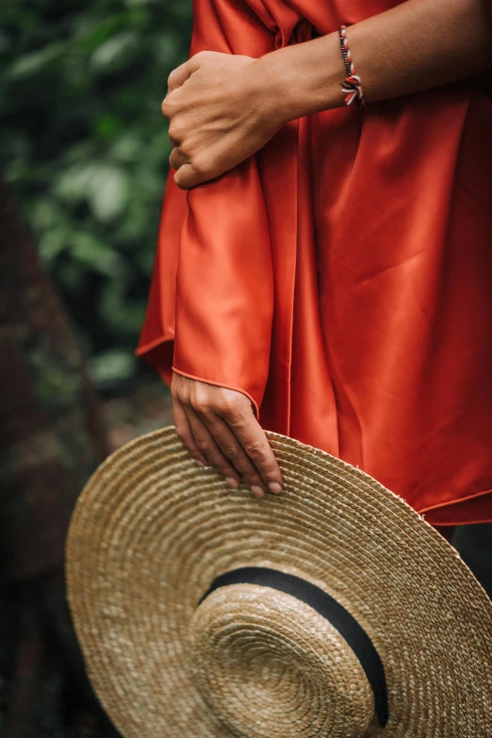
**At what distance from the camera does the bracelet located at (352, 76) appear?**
66.5 cm

